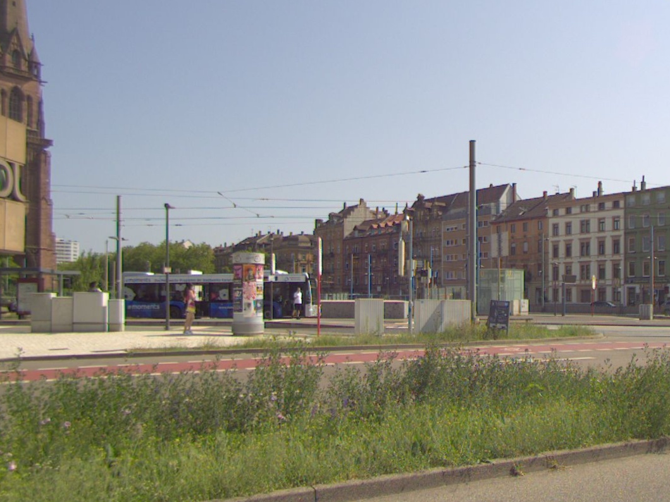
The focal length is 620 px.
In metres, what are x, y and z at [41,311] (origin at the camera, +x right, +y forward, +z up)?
(-10.66, 25.37, -2.21)

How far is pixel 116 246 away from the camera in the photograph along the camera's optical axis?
39.0 m

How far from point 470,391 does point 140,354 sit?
10737 mm

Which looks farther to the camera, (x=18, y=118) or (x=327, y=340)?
(x=18, y=118)

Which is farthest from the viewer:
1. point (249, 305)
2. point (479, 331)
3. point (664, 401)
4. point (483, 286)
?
point (483, 286)

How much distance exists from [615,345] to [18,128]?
23009 mm

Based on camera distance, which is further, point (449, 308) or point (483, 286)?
point (483, 286)

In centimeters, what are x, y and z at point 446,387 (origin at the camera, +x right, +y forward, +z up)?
(128, 694, -150)

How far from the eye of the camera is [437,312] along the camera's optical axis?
19937 mm

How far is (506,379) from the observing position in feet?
23.2

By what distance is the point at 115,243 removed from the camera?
128ft

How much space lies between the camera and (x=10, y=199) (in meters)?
25.6

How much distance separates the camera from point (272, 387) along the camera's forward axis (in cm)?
603

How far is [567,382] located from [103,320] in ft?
69.9

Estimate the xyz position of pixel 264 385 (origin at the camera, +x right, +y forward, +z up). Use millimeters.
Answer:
(-650, 6124, -1247)

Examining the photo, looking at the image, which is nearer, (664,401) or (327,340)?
(664,401)

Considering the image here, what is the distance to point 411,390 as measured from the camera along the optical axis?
6692 mm

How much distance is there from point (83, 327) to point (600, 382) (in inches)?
878

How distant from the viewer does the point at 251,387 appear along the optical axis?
19.3 feet

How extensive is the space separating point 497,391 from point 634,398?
1757 millimetres

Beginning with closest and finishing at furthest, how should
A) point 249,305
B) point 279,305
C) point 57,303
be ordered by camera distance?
point 249,305
point 57,303
point 279,305

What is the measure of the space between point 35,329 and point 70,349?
913cm

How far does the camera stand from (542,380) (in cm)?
686
